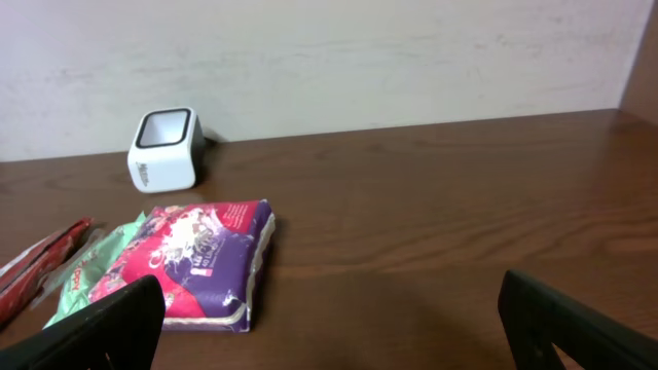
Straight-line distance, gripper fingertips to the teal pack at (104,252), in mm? 286 mm
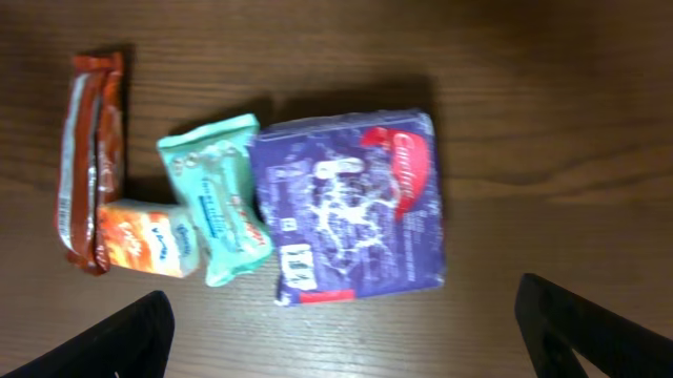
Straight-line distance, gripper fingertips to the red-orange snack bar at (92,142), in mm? 254 mm
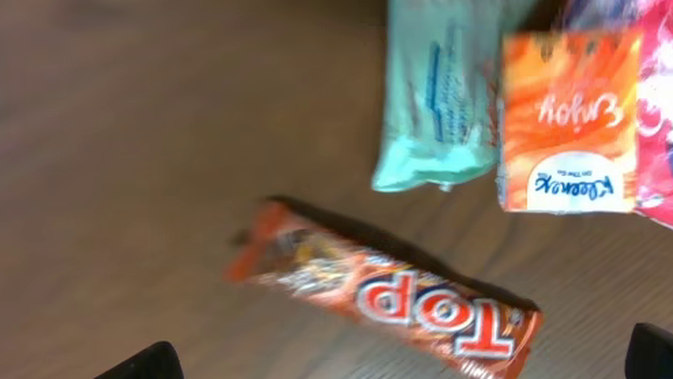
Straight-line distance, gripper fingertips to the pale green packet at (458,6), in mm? 191 mm
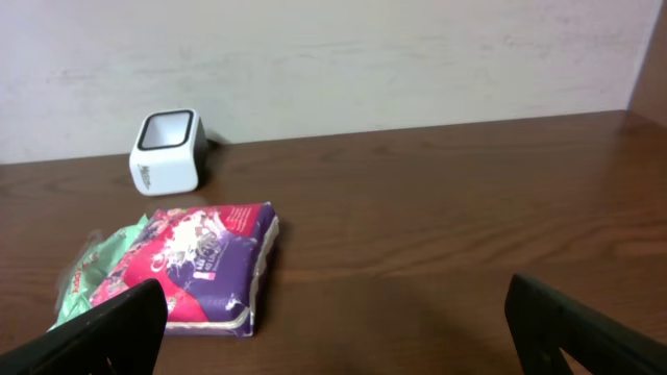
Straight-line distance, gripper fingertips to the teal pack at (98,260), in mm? 282 mm
